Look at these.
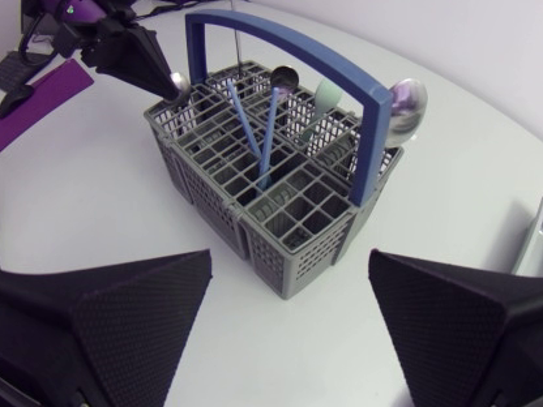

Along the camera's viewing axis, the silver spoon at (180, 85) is 258 mm out.
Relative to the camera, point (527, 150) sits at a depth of 416 mm.
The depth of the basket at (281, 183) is 222 mm.
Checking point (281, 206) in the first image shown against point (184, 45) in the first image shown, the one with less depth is point (281, 206) in the first image shown.
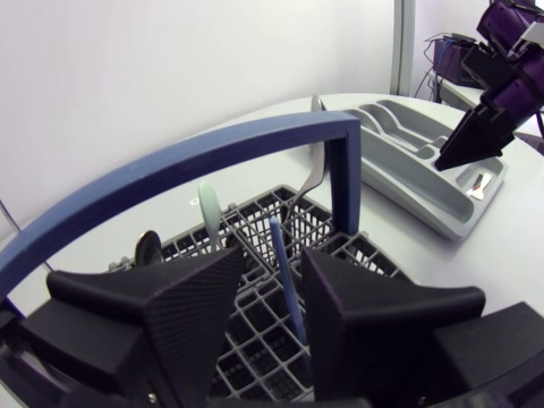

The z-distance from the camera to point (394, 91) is 774 mm.
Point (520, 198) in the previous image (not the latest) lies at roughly 352 mm from the camera.
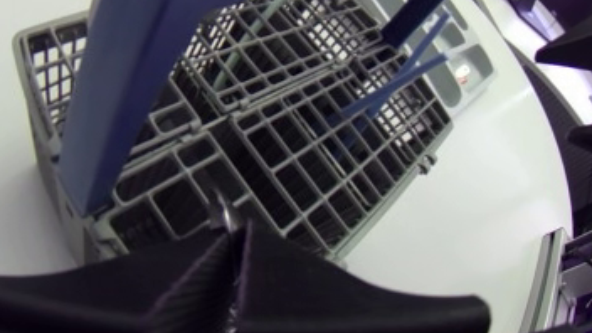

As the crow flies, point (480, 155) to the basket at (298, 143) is 413 mm.
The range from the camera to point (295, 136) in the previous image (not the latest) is 99 mm.
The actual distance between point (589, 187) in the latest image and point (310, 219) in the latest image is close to 2521 mm.
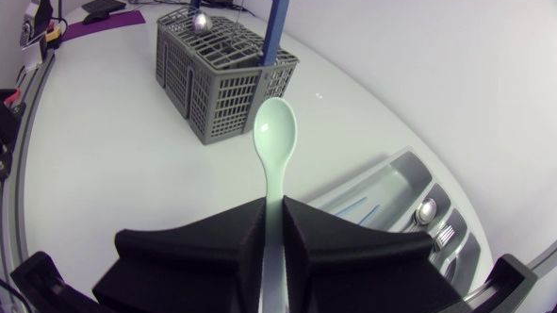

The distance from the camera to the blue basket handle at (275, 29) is 211 mm.
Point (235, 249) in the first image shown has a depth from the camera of 308 mm.
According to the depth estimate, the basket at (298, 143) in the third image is 172 mm from the camera.
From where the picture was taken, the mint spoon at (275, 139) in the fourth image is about 112 mm away.
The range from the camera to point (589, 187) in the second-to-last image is 1873 mm.
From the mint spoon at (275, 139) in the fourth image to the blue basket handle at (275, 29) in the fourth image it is 167 mm.
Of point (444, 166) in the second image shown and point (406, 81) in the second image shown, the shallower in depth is point (444, 166) in the second image shown.
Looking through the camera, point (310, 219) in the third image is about 157 mm away.
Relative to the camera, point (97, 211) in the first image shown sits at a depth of 352 mm.
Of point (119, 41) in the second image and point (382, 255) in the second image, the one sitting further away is point (119, 41) in the second image.
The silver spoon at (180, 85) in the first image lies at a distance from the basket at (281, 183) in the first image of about 140 mm.
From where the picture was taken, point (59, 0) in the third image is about 263 mm away.
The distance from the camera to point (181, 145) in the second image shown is 85 mm.
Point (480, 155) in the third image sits 494 mm from the camera.
